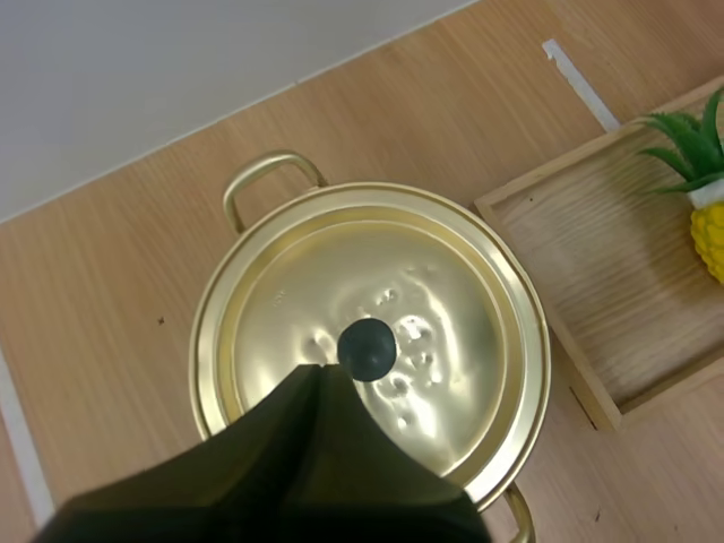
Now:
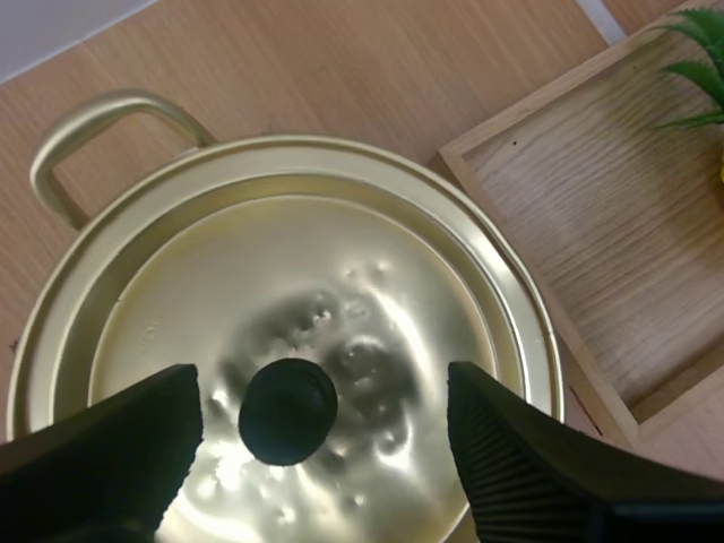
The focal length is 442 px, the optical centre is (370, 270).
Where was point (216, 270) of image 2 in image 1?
[323, 264]
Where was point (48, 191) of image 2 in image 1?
[230, 209]
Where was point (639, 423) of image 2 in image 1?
[622, 414]
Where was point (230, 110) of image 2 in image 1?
[324, 166]
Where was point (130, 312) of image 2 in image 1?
[266, 287]
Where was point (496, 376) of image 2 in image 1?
[505, 350]
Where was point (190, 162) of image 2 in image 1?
[313, 195]
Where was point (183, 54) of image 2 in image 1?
[295, 127]
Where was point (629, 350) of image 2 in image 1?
[618, 360]
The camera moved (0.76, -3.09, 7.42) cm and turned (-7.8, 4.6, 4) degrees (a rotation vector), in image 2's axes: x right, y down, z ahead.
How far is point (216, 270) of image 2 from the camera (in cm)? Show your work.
In image 1: (323, 264)
Lens distortion: small
Without the rotation = (323, 264) rotated by (7.8, -4.6, -4) degrees = (284, 208)
Disparity in x = 284 - 216 = 68 px
Pixels from centre = 284 - 370 = -86 px
Depth = (focal length * move right - pixels from centre * move ahead) / disparity = (442 * 0.76 - (-86) * 7.42) / 68 = (335.92 - (-638.12)) / 68 = 974.04 / 68 = 14.3 cm
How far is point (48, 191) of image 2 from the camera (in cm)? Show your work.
In image 1: (230, 209)
Lens distortion: small
Without the rotation = (230, 209) rotated by (7.8, -4.6, -4) degrees = (179, 155)
Disparity in x = 179 - 48 = 131 px
Pixels from centre = 179 - 370 = -191 px
Depth = (focal length * move right - pixels from centre * move ahead) / disparity = (442 * 0.76 - (-191) * 7.42) / 131 = (335.92 - (-1417.22)) / 131 = 1753.14 / 131 = 13.4 cm
